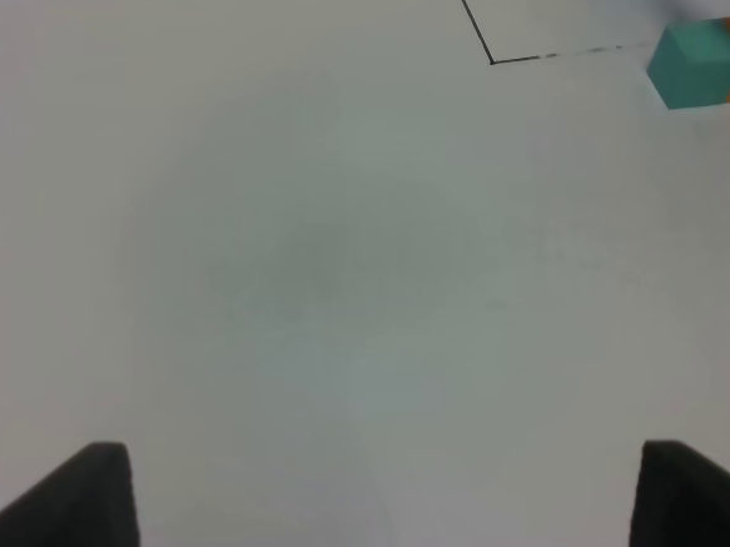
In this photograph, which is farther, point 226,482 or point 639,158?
point 639,158

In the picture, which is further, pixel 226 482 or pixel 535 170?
pixel 535 170

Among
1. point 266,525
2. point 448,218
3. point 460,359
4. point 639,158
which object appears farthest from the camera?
point 639,158

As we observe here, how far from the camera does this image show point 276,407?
0.376m

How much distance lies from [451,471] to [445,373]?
0.053m

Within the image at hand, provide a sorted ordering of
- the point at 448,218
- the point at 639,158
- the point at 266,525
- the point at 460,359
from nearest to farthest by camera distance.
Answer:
the point at 266,525
the point at 460,359
the point at 448,218
the point at 639,158

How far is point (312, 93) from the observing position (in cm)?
51.4

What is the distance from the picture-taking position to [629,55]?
55.7 cm

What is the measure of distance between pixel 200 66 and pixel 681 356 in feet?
1.167

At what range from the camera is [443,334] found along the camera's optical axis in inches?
16.01

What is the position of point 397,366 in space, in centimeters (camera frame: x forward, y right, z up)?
(39.4, 1.7, -4.8)

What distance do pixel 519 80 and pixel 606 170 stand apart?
0.313ft

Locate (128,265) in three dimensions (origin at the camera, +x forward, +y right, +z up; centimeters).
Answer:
(42.1, -13.0, 0.4)

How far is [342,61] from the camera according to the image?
1.756ft

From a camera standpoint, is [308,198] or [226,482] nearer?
[226,482]

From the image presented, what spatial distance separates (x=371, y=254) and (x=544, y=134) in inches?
6.15

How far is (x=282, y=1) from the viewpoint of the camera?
572mm

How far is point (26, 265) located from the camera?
0.416 metres

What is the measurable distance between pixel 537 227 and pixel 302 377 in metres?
0.173

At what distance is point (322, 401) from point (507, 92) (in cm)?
26.8

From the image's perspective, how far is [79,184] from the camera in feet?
1.486

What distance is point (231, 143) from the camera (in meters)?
0.481

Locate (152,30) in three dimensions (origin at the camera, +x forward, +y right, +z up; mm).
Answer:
(542, -150, 171)
